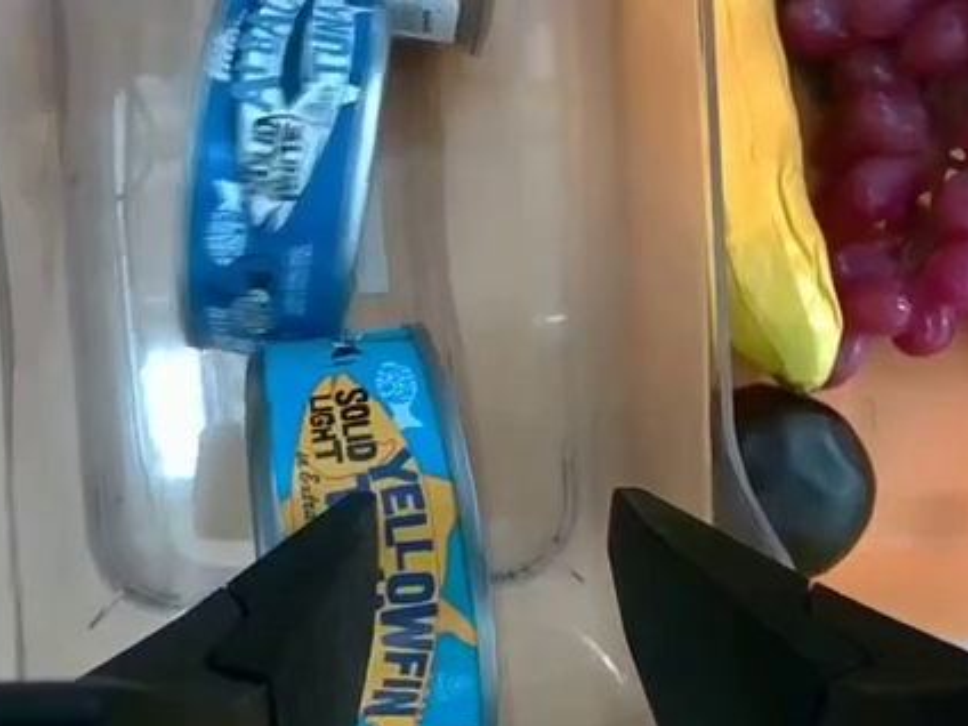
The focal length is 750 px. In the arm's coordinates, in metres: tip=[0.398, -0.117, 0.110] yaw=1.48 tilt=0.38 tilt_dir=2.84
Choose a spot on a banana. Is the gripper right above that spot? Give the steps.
Banana: at (772, 206)
Spot straight below the gripper: (439, 474)
Error right in the picture ≈ 0.085 m
Error up in the picture ≈ 0.073 m
Picture right, in the arm's axes = (cos(yaw), sin(yaw)) = (cos(1.48), sin(1.48)) = (0.091, 0.996)
Picture up, in the arm's axes = (-sin(yaw), cos(yaw)) = (-0.996, 0.091)
Move = error right · picture right + error up · picture up = 0.085 · (0.091, 0.996) + 0.073 · (-0.996, 0.091) = (-0.065, 0.091) m
New position = tip + move = (0.398, -0.117) + (-0.065, 0.091) = (0.333, -0.026) m
Length of the move = √((-0.065)² + 0.091²) = 0.112 m
Lined up (within 0.02 m)? 0.112 ≥ 0.02, so no
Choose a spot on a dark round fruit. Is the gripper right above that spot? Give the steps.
Dark round fruit: at (802, 466)
Spot straight below the gripper: (439, 474)
Error right in the picture ≈ 0.089 m
Error up in the picture ≈ 0.005 m
Picture right, in the arm's axes = (cos(yaw), sin(yaw)) = (cos(1.48), sin(1.48)) = (0.091, 0.996)
Picture up, in the arm's axes = (-sin(yaw), cos(yaw)) = (-0.996, 0.091)
Move = error right · picture right + error up · picture up = 0.089 · (0.091, 0.996) + 0.005 · (-0.996, 0.091) = (0.003, 0.089) m
New position = tip + move = (0.398, -0.117) + (0.003, 0.089) = (0.401, -0.028) m
Length of the move = √(0.003² + 0.089²) = 0.089 m
Lined up (within 0.02 m)? 0.089 ≥ 0.02, so no
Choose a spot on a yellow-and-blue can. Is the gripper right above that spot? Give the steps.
Yellow-and-blue can: at (393, 549)
Spot straight below the gripper: (439, 474)
Error right in the picture ≈ -0.017 m
Error up in the picture ≈ -0.003 m
Picture right, in the arm's axes = (cos(yaw), sin(yaw)) = (cos(1.48), sin(1.48)) = (0.091, 0.996)
Picture up, in the arm's axes = (-sin(yaw), cos(yaw)) = (-0.996, 0.091)
Move = error right · picture right + error up · picture up = -0.017 · (0.091, 0.996) + (-0.003) · (-0.996, 0.091) = (0.001, -0.017) m
New position = tip + move = (0.398, -0.117) + (0.001, -0.017) = (0.399, -0.134) m
Length of the move = √(0.001² + (-0.017)²) = 0.017 m
Lined up (within 0.02 m)? 0.017 < 0.02, so yes
